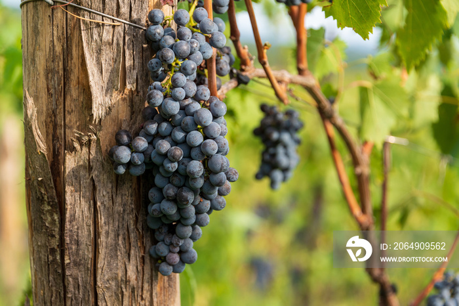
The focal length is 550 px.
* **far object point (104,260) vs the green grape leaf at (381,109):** The green grape leaf at (381,109)
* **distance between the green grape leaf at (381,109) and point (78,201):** 43.7 cm
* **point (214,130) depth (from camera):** 46.6 cm
